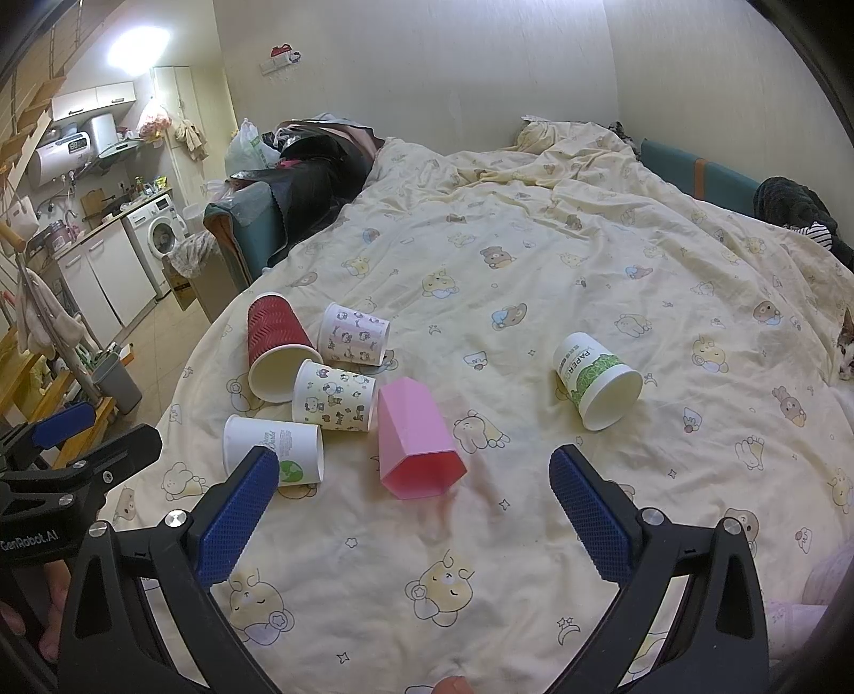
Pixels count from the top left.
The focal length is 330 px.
Quick one: tapping the white paper cup at (603, 386) to move it nearer the cartoon-print cup at (351, 336). right or left side, as seen in the image?
right

Suppose the camera faces due south. Is the cartoon-print cup at (351, 336) on the west or east side of the white paper cup at (603, 386)?
east

